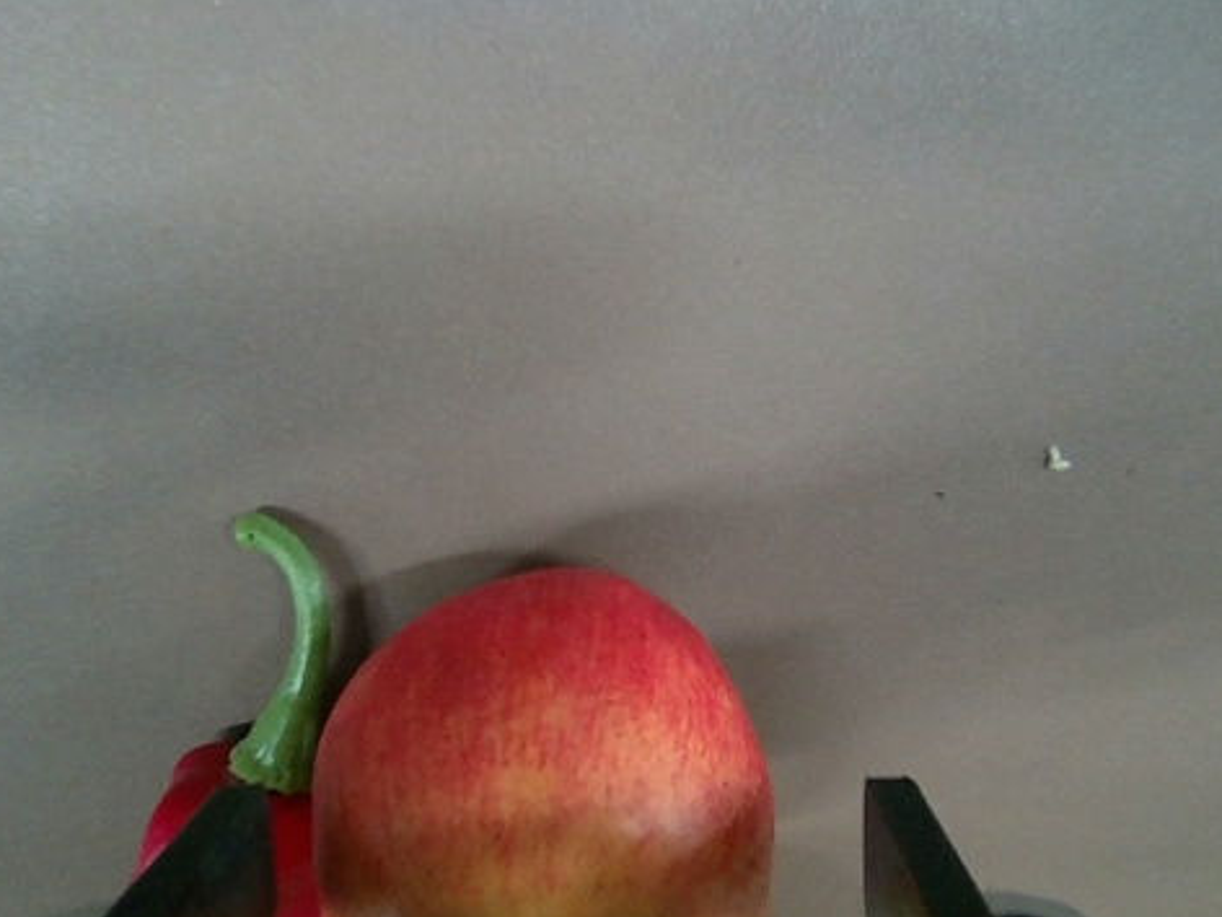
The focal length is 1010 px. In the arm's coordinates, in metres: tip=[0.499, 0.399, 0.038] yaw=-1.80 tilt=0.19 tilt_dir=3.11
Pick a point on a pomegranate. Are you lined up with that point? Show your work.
Pomegranate: at (547, 781)
Where the gripper would land: (569, 798)
Error right in the image ≈ -0.002 m
Error up in the image ≈ 0.021 m
Image right, in the arm's axes = (cos(yaw), sin(yaw)) = (cos(-1.80), sin(-1.80)) = (-0.227, -0.974)
Image up, in the arm's axes = (-sin(yaw), cos(yaw)) = (0.974, -0.227)
Move = error right × image right + error up × image up = -0.002 × (-0.227, -0.974) + 0.021 × (0.974, -0.227) = (0.021, -0.003) m
Target = tip + move = (0.499, 0.399) + (0.021, -0.003) = (0.520, 0.396) m
Length of the move = √(0.021² + (-0.003)²) = 0.021 m
Lined up (within 0.02 m)? 0.021 ≥ 0.02, so no
